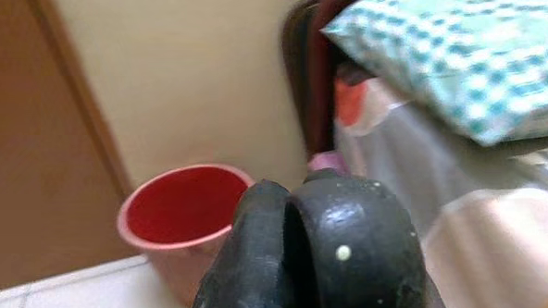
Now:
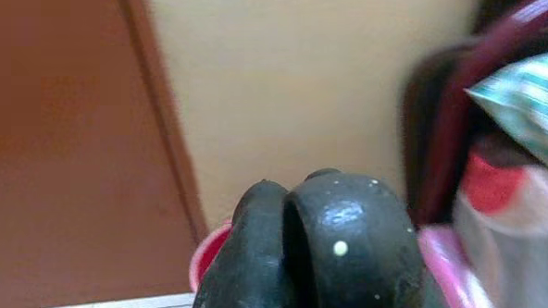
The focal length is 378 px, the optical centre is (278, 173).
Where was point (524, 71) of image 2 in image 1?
[354, 8]
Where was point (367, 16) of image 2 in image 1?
out of view
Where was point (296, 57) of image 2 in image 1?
[186, 18]
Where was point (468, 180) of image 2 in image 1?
[336, 104]
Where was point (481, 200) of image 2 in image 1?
[345, 116]
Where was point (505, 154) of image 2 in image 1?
[353, 74]
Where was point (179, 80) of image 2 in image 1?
[84, 47]
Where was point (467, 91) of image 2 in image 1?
[321, 30]
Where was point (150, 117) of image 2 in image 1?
[61, 84]
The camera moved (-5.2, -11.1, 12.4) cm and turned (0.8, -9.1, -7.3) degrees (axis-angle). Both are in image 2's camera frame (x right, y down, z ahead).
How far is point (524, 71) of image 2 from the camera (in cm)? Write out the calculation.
In image 1: (354, 8)
Lens distortion: small
Without the rotation = (354, 8) rotated by (-0.8, 9.1, 7.3) degrees = (440, 21)
Shift in x = 440 - 524 = -84 px
Pixels from centre = 440 - 278 = 162 px
Depth = (focal length · move right - pixels from centre · move ahead) / shift = (378 · (-5.2) - 162 · 12.4) / (-84) = (-1965.6 - 2008.8) / (-84) = -3974.4 / (-84) = 47.3 cm
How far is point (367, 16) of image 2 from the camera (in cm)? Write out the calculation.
In image 1: out of view, so can't triangulate
Depth ≈ 59.0 cm
